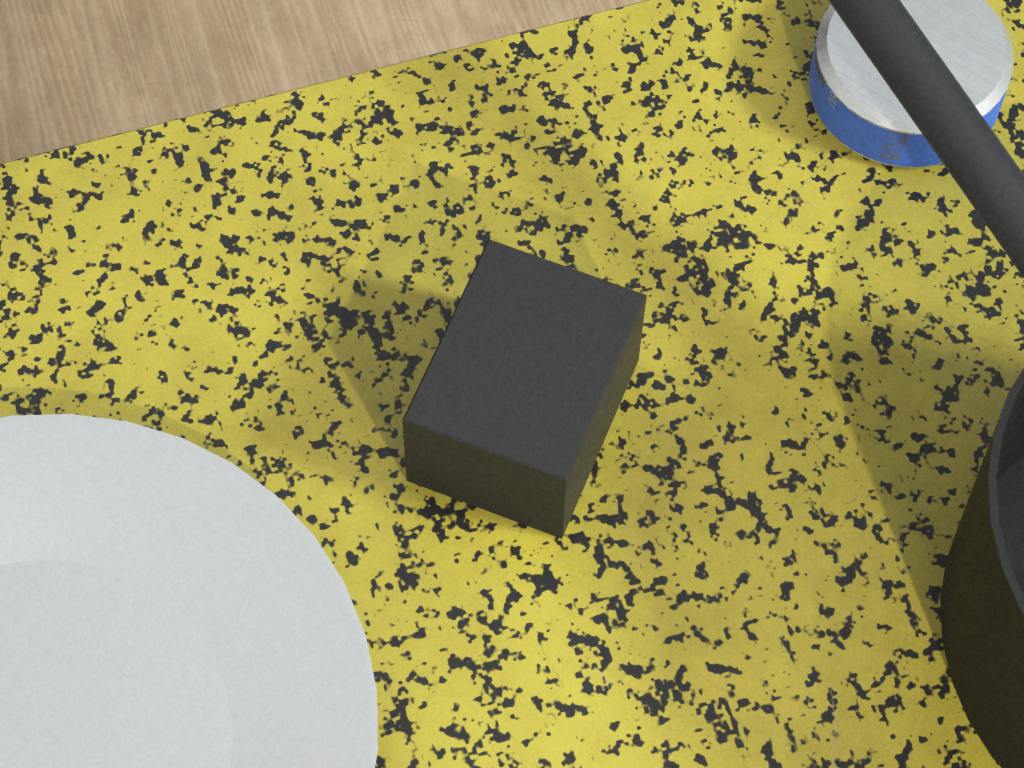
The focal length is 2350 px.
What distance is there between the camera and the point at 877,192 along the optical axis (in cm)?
101.7

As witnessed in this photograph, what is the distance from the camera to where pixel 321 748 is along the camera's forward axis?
2.902 feet

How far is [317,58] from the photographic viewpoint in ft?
6.514

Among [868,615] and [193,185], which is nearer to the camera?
[868,615]

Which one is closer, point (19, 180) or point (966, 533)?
point (966, 533)

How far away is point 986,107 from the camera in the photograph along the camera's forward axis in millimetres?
998

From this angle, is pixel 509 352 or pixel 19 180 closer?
pixel 509 352

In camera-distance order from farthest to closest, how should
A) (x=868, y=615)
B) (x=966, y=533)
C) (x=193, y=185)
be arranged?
(x=193, y=185)
(x=868, y=615)
(x=966, y=533)

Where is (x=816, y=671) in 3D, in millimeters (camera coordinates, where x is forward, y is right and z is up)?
(916, 119, -112)

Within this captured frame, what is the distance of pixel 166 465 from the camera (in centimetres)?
93.4

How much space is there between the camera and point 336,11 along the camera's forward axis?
200.8cm

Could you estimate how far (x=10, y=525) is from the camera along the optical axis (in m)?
0.932

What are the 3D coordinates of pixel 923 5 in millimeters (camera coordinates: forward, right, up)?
(1019, 178, 164)

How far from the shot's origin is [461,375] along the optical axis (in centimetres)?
90.9

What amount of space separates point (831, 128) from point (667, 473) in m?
0.179

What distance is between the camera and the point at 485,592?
930mm

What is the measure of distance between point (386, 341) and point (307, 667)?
0.152m

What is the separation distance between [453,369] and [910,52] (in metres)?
0.211

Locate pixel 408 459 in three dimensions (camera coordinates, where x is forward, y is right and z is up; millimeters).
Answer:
(931, -41, -30)

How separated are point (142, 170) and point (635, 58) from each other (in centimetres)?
22.3

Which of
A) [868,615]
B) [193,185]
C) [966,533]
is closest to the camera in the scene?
[966,533]

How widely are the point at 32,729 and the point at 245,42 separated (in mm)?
1173

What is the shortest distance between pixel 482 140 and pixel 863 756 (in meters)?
0.316
